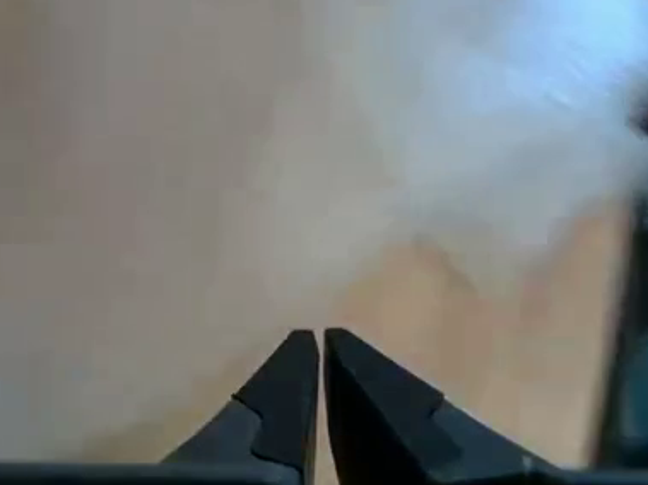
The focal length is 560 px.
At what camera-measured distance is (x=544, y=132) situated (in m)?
0.31

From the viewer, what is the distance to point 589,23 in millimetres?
343

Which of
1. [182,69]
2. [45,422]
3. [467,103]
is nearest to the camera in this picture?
[45,422]

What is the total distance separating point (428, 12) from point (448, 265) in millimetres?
132

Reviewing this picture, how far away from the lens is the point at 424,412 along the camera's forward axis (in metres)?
0.07

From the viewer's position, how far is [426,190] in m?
0.27

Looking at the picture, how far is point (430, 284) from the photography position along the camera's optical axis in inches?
10.34

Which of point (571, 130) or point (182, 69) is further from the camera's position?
point (571, 130)

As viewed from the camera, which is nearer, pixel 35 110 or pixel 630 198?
pixel 35 110

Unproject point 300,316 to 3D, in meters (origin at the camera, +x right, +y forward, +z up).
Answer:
(-0.011, 0.234, -0.031)

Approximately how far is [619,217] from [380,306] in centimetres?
15.9

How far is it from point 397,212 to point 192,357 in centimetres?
11.6

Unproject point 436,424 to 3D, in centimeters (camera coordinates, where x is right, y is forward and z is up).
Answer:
(1.3, 6.7, -2.1)

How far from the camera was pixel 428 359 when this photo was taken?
25.4 centimetres

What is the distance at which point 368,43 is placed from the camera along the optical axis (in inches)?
10.88

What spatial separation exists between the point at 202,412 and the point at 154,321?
4.0cm

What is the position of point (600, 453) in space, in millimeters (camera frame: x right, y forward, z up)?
(133, 285, -103)

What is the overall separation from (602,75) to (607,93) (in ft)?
0.03

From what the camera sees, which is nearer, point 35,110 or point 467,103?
point 35,110

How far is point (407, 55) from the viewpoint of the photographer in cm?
28.5

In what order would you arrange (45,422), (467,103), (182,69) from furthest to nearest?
1. (467,103)
2. (182,69)
3. (45,422)

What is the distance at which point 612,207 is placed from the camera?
1.057 feet

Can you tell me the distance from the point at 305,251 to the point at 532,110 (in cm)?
15.6
